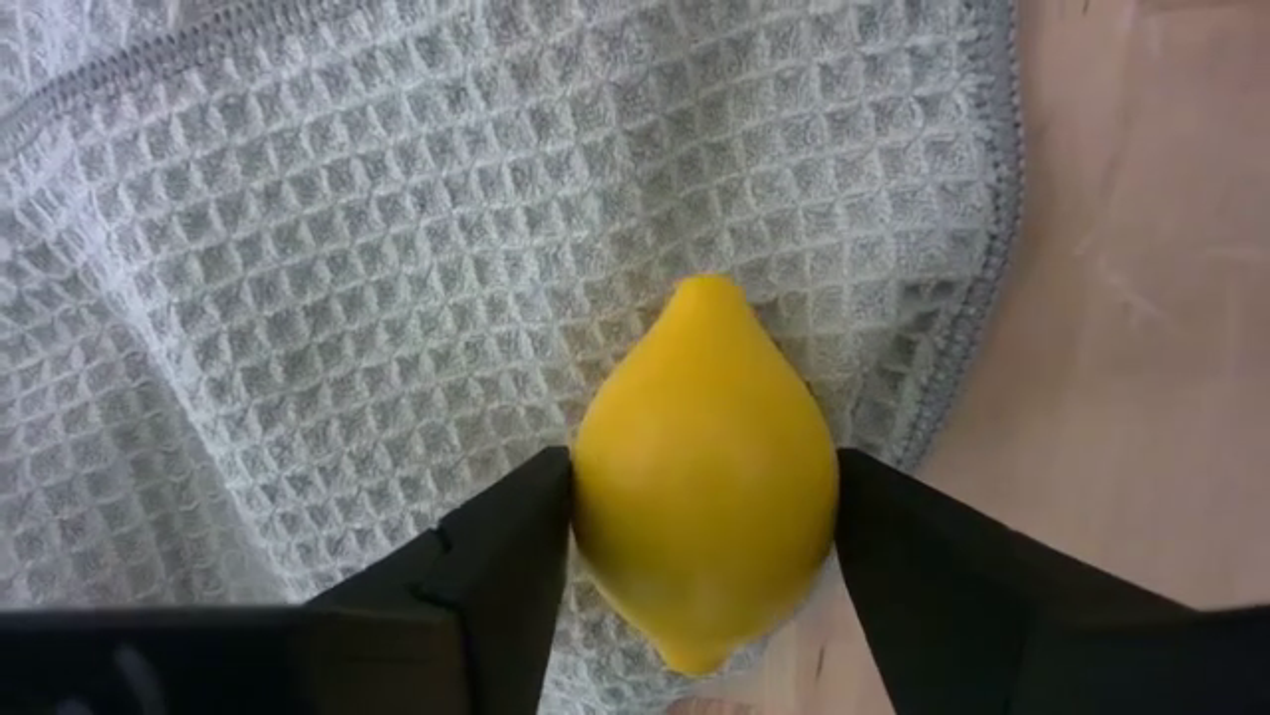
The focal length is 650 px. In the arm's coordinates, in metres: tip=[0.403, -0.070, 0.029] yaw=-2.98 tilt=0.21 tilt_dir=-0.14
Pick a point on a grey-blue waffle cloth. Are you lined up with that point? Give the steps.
Grey-blue waffle cloth: at (399, 298)
Going straight down, the gripper lands at: (700, 475)
Gap right in the picture ≈ -0.058 m
Gap up in the picture ≈ 0.028 m
Picture right, in the arm's axes = (cos(yaw), sin(yaw)) = (cos(-2.98), sin(-2.98)) = (-0.987, -0.161)
Picture up, in the arm's axes = (-sin(yaw), cos(yaw)) = (0.161, -0.987)
Move = gap right × picture right + gap up × picture up = -0.058 × (-0.987, -0.161) + 0.028 × (0.161, -0.987) = (0.062, -0.018) m
Goal = tip + move = (0.403, -0.070) + (0.062, -0.018) = (0.465, -0.088) m
Distance to move = √(0.062² + (-0.018)²) = 0.065 m
Lined up (within 0.02 m)? 0.065 ≥ 0.02, so no
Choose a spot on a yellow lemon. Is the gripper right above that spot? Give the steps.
Yellow lemon: at (705, 487)
Going straight down, the gripper lands at: (700, 475)
Gap right in the picture ≈ 0.002 m
Gap up in the picture ≈ 0.009 m
Picture right, in the arm's axes = (cos(yaw), sin(yaw)) = (cos(-2.98), sin(-2.98)) = (-0.987, -0.161)
Picture up, in the arm's axes = (-sin(yaw), cos(yaw)) = (0.161, -0.987)
Move = gap right × picture right + gap up × picture up = 0.002 × (-0.987, -0.161) + 0.009 × (0.161, -0.987) = (-0.001, -0.009) m
Goal = tip + move = (0.403, -0.070) + (-0.001, -0.009) = (0.402, -0.079) m
Distance to move = √((-0.001)² + (-0.009)²) = 0.009 m
Lined up (within 0.02 m)? 0.009 < 0.02, so yes
